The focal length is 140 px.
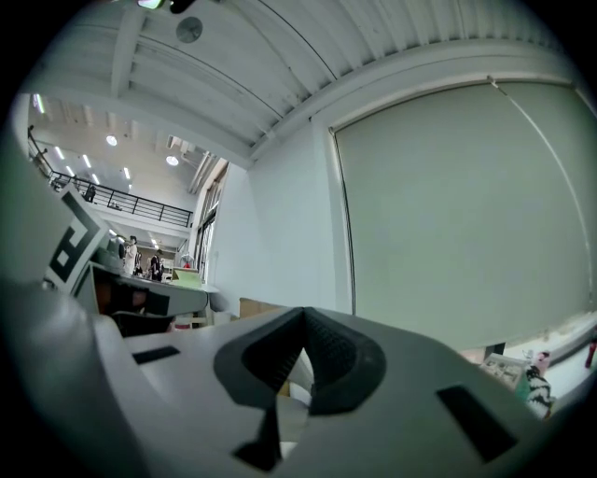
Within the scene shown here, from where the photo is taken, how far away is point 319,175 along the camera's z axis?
91.9 centimetres

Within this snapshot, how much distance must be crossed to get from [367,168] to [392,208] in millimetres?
364

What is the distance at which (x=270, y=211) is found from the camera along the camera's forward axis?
1.236 meters

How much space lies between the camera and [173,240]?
4.819 metres

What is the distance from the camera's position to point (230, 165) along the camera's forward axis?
256.5 centimetres

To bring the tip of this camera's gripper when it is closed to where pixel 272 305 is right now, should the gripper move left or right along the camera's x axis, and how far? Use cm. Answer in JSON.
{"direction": "left", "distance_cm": 21.0}

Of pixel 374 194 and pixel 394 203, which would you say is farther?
pixel 374 194

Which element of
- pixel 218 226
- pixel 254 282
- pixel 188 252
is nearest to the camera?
pixel 254 282

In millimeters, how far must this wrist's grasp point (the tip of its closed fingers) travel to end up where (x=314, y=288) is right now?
735

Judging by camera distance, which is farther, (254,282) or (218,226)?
(218,226)

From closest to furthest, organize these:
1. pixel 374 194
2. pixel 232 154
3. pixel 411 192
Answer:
1. pixel 411 192
2. pixel 374 194
3. pixel 232 154

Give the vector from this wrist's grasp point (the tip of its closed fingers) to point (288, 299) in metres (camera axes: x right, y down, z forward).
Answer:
(-0.086, 0.364, 0.801)

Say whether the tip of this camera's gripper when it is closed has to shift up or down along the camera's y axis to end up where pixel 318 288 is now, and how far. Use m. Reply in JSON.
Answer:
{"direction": "down", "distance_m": 0.241}

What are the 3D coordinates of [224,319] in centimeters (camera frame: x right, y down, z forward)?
(-84.8, 89.1, 128.8)

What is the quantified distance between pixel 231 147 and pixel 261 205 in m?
0.944

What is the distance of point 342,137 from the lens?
1.093m

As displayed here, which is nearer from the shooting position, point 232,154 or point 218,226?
point 232,154

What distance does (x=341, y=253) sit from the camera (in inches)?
31.87

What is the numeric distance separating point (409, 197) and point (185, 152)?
6425mm

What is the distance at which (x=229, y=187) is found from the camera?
2230 millimetres

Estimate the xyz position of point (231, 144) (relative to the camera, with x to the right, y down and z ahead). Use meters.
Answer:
(-0.887, -1.176, 1.468)

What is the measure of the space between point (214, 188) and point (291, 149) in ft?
15.410

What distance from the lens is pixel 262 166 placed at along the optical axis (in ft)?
5.086

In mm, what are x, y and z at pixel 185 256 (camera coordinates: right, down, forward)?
(-3648, 575, 3618)

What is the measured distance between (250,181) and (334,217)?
53.69 inches

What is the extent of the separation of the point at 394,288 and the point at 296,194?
0.915m

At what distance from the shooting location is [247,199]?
5.311 ft
